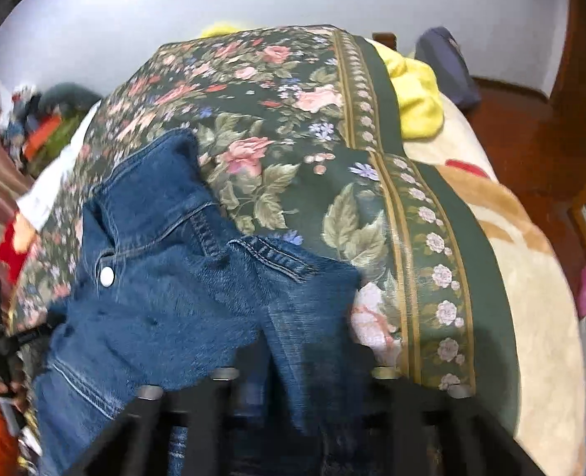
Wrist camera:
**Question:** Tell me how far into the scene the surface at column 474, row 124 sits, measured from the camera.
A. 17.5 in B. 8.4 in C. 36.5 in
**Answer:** C

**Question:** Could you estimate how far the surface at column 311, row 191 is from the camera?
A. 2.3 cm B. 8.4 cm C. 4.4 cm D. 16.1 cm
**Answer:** D

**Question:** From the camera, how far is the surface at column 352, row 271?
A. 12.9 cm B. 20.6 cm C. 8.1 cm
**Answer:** A

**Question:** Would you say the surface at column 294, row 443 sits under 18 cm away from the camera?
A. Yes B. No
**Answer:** A

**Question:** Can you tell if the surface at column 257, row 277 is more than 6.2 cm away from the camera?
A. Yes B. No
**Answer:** A

